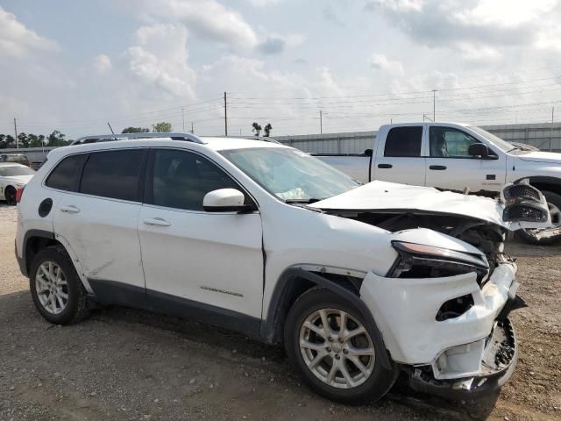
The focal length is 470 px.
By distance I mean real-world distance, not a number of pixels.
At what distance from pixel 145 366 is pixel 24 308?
2264mm

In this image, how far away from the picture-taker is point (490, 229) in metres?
3.42

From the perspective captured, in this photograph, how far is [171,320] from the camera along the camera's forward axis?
470 centimetres

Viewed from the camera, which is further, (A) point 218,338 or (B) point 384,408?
(A) point 218,338

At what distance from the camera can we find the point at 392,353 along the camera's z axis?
279 cm

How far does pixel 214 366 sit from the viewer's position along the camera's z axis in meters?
3.73

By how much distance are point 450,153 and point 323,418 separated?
6.38m

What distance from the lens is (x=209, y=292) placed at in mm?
3588

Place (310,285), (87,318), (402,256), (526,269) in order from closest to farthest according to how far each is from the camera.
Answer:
(402,256) → (310,285) → (87,318) → (526,269)

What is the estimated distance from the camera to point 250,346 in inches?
160

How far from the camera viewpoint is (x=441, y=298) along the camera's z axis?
8.93 feet

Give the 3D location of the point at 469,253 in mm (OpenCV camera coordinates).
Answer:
(1139, 256, 2859)

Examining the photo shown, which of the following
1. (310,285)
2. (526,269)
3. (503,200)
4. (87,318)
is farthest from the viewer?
(526,269)

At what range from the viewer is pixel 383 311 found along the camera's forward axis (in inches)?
110

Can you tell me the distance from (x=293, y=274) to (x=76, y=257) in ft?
7.77

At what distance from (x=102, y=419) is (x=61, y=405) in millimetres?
392

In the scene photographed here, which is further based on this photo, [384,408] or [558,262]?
[558,262]

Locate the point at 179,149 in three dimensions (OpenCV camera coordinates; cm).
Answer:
(-84, -51, 393)

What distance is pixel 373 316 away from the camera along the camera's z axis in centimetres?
283

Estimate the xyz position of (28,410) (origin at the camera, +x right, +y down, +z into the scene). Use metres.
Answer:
(-1.70, 1.35, 3.20)

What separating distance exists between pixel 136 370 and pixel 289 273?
155 cm

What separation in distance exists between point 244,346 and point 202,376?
1.89ft

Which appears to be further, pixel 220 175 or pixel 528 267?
pixel 528 267
